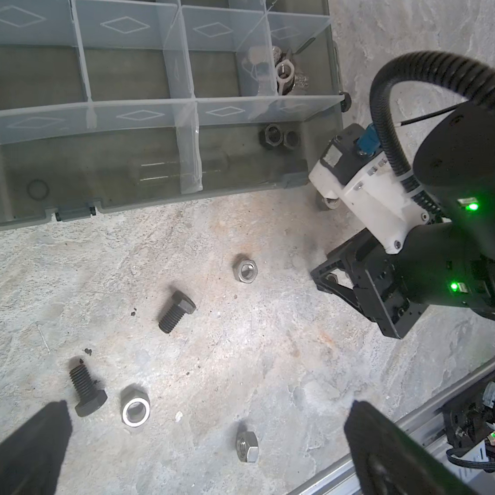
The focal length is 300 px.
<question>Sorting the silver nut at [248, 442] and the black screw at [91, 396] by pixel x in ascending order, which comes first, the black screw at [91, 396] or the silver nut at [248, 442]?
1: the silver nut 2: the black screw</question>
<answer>2</answer>
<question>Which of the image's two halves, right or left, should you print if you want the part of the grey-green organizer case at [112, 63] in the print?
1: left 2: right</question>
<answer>1</answer>
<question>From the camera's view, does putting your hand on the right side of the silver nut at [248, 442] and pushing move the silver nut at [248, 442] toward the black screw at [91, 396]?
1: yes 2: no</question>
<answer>1</answer>
